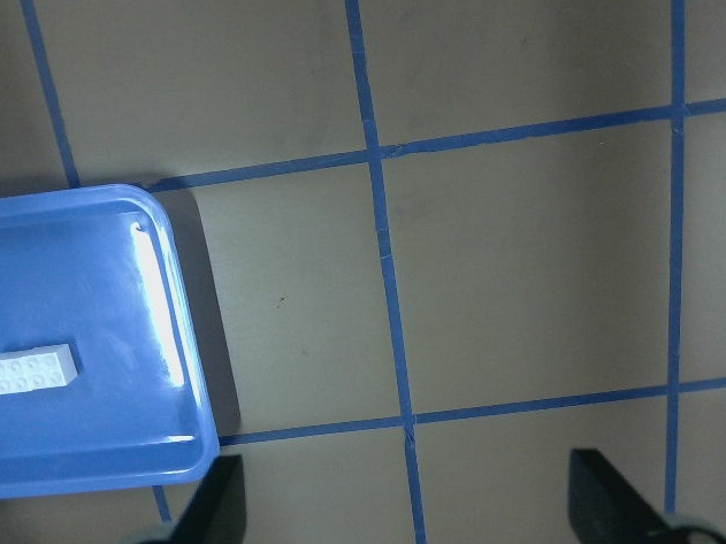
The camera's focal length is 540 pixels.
**Find the distance between the surface at (67,227) and the camera. Tell me briefly.**
Maybe 0.445 m.

**Find the distance between the surface at (481,244) and the camera. Tell me briefly.**
Maybe 0.445 m.

**Find the distance between the surface at (427,430) and the camera. Tell me briefly.**
Maybe 0.492 m.

**Find the distance between the surface at (524,209) and the camera. Tell me briefly.**
Maybe 0.436 m.

**Find the distance between the surface at (219,242) and the camera. Tell me briefly.**
Maybe 0.448 m.

